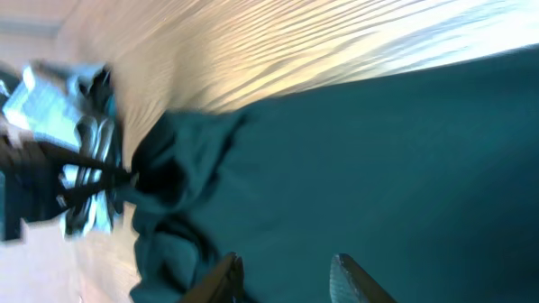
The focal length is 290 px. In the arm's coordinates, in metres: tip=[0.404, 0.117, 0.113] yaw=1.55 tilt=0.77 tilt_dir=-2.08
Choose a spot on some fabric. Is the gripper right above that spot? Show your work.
Fabric: pixel (406, 170)
Spot straight below the gripper: (410, 202)
Gap right in the image ≈ -0.003 m
Gap up in the image ≈ 0.021 m
Image right, in the arm's axes = (cos(yaw), sin(yaw)) = (cos(1.55), sin(1.55)) = (0.021, 1.000)
Image up, in the arm's axes = (-sin(yaw), cos(yaw)) = (-1.000, 0.021)
Move = gap right * image right + gap up * image up = -0.003 * (0.021, 1.000) + 0.021 * (-1.000, 0.021) = (-0.021, -0.003) m
Target = tip + move = (0.404, 0.117) + (-0.021, -0.003) = (0.383, 0.114) m
Length of the move = sqrt((-0.021)^2 + (-0.003)^2) = 0.021 m
Lined up (within 0.02 m)? 0.021 >= 0.02, so no
